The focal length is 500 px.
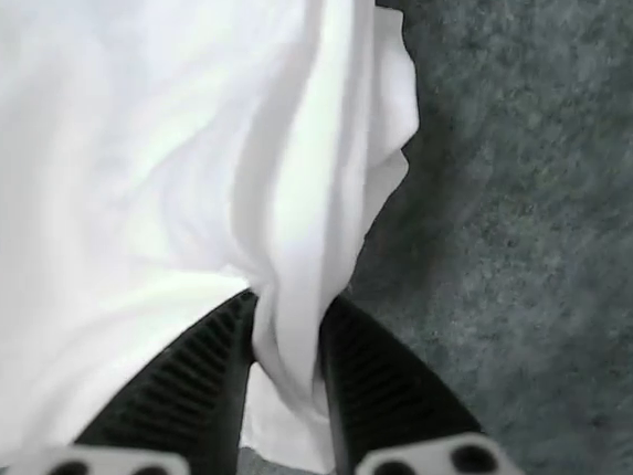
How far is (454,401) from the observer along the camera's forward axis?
0.090 metres

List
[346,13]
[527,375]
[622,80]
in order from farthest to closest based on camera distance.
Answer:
[527,375] → [622,80] → [346,13]

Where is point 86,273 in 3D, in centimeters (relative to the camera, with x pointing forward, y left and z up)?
(15.9, 7.3, -1.1)

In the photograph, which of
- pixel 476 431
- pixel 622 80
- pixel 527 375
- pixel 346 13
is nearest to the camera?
pixel 476 431

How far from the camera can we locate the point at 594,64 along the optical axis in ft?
0.483

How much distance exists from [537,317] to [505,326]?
0.011m

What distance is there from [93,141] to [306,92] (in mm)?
69

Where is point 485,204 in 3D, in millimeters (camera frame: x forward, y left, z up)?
(160, -54, 10)

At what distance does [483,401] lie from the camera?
18.1 cm

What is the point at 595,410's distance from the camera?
0.179 m

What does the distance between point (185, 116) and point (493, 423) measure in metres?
0.149

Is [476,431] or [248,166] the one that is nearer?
[476,431]

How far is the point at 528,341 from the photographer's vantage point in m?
0.173

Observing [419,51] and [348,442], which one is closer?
[348,442]

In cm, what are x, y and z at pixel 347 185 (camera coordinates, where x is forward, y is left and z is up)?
(12.6, -0.8, 1.3)

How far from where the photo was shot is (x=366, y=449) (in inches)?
3.22

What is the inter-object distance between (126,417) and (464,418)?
5.7 centimetres

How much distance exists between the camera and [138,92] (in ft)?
0.481

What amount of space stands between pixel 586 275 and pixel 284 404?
106mm

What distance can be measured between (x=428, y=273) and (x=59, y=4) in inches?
5.42

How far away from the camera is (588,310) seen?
169 mm

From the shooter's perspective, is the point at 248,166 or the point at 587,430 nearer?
the point at 248,166

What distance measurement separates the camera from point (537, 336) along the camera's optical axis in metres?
0.172
